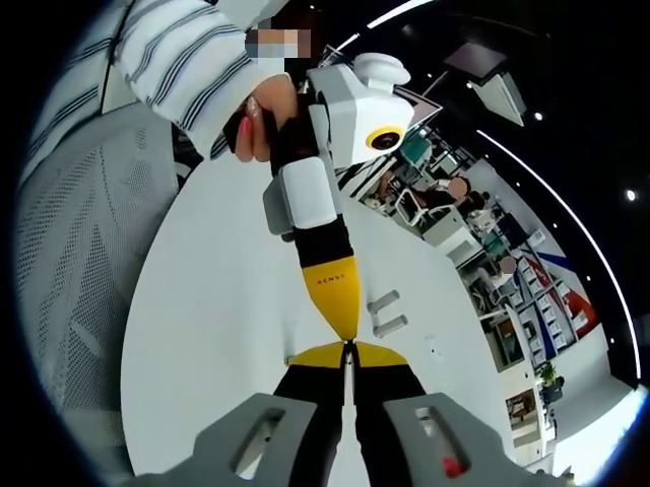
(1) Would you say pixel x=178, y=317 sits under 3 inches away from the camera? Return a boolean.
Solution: False
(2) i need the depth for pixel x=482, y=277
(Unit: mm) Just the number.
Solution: 3711
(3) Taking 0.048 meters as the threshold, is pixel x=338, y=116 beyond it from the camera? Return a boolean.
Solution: True
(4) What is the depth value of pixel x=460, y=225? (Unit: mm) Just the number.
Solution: 3074
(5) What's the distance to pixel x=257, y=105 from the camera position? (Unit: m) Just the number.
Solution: 0.108
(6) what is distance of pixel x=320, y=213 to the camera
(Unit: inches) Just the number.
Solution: 3.7
